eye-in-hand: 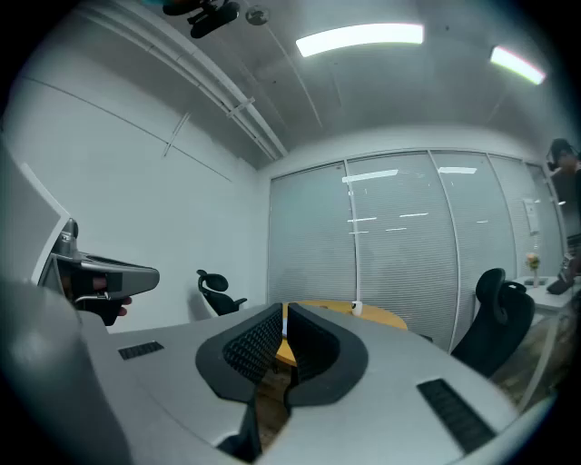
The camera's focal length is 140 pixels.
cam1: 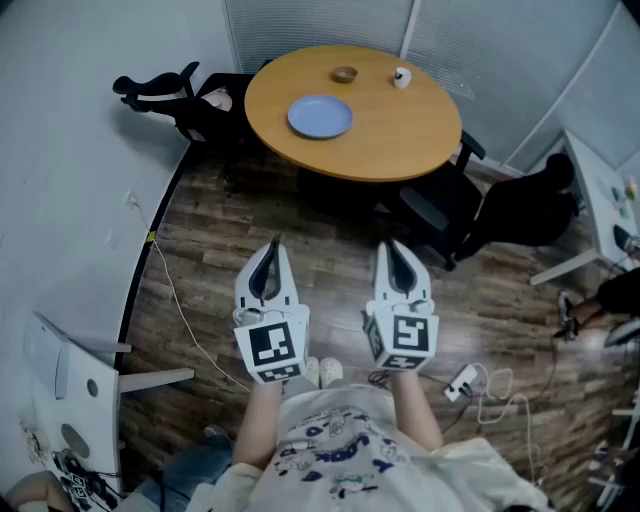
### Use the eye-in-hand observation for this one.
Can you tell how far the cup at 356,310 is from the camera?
0.82 metres.

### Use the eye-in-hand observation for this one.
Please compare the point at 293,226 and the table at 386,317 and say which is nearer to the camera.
The table at 386,317.

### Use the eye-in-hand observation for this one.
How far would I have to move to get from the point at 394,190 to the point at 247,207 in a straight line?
1.80 metres.

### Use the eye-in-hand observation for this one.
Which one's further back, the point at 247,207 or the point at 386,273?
The point at 247,207.

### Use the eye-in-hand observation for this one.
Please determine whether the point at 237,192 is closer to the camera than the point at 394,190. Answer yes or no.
No.

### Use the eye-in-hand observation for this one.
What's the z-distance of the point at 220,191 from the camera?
1.41 metres.

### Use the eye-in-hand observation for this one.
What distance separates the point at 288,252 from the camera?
1.62 metres.

